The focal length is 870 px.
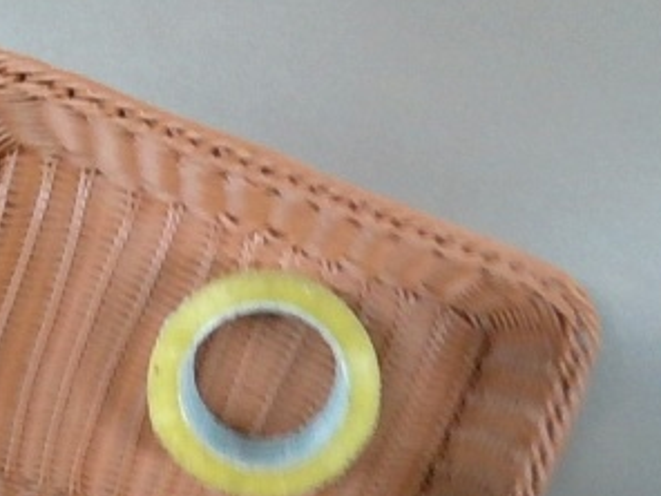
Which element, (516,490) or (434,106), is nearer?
(516,490)

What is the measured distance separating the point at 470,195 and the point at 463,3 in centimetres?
10.0

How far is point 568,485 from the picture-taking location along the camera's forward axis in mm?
485

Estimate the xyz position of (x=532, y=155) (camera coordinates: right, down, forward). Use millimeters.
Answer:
(107, -48, 476)

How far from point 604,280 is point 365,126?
0.508 feet

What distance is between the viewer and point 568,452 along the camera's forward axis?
48.4 cm

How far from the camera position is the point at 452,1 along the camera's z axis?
469 millimetres

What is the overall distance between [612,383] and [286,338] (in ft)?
0.60

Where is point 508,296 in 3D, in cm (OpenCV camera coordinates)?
(8.7, 2.4, 43.2)

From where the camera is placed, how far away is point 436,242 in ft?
1.37

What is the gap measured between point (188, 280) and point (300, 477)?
0.395 feet

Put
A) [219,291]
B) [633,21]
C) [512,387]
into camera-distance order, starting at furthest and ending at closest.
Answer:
[633,21], [512,387], [219,291]

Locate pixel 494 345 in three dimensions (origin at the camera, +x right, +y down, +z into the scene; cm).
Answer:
(8.7, 5.2, 46.6)

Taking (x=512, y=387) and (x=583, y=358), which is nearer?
(x=583, y=358)

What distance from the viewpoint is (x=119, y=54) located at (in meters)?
0.45

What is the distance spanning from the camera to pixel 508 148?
18.69 inches

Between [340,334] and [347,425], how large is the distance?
4.5 centimetres

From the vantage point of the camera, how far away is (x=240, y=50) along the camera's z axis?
1.509 ft

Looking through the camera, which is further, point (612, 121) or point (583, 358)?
point (612, 121)

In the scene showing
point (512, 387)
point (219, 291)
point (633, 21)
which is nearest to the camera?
point (219, 291)

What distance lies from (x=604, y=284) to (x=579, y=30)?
13.6 centimetres

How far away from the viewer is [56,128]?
1.395 ft

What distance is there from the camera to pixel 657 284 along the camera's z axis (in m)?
0.48
